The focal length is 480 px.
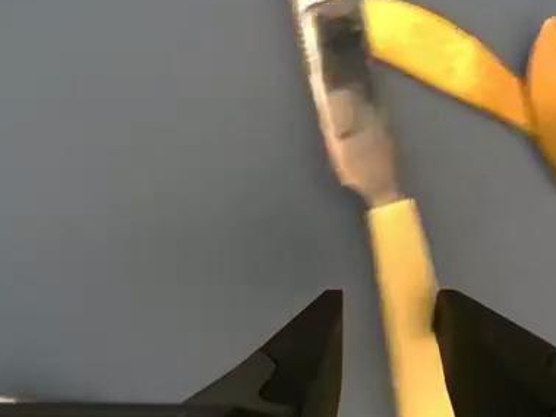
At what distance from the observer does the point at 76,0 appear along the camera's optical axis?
0.368 feet

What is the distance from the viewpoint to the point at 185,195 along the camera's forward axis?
0.382 feet

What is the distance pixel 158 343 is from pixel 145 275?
1.8 cm

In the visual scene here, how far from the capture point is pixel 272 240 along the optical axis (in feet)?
0.38

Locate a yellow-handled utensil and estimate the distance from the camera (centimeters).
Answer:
[403,340], 11.4 centimeters

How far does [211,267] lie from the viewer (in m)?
0.12

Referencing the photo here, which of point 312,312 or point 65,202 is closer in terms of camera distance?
point 312,312

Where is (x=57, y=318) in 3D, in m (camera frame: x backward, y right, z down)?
(-0.123, -0.053, 0.027)

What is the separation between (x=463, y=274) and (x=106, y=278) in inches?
3.47

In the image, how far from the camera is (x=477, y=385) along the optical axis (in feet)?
0.25

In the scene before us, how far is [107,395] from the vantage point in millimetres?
125

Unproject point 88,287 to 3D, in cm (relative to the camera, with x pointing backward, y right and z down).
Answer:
(-12.1, -4.5, 1.9)

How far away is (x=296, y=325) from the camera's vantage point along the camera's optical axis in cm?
8.4

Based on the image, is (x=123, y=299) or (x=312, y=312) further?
(x=123, y=299)

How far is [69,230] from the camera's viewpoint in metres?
0.12

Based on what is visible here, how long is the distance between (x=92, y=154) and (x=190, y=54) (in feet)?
0.11

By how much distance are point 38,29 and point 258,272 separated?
0.07m
